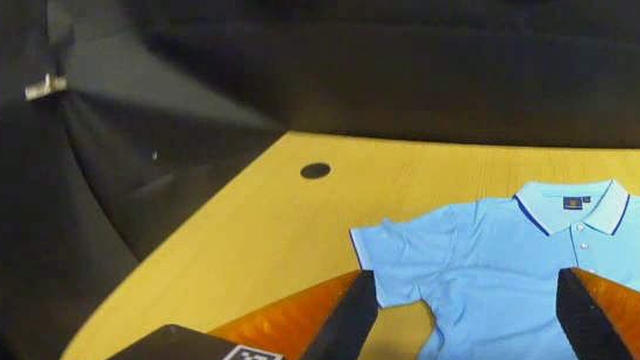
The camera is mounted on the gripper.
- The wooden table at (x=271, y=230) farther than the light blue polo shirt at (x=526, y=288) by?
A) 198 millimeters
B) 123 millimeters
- A
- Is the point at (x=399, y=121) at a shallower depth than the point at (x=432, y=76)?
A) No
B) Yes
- A
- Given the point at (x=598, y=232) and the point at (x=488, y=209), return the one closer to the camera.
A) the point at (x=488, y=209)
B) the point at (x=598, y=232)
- B
